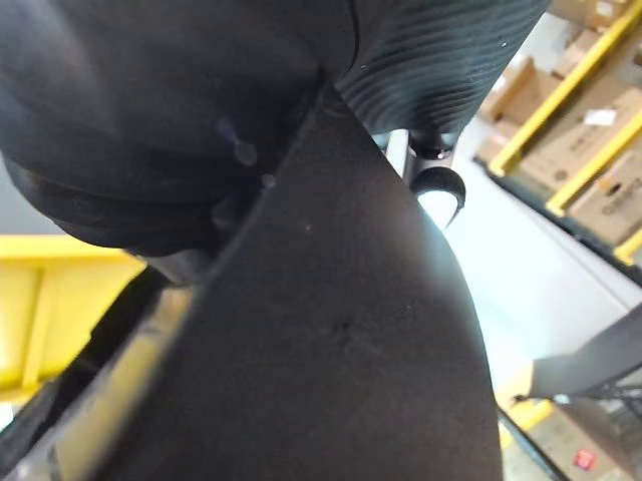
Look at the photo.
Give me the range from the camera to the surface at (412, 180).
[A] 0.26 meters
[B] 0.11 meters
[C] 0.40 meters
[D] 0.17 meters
B
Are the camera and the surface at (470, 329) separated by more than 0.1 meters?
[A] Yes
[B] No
B
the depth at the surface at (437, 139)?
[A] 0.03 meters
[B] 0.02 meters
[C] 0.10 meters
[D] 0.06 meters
C
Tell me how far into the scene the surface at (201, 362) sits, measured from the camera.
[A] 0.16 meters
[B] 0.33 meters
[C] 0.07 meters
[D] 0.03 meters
D
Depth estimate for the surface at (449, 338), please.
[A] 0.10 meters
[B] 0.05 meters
B
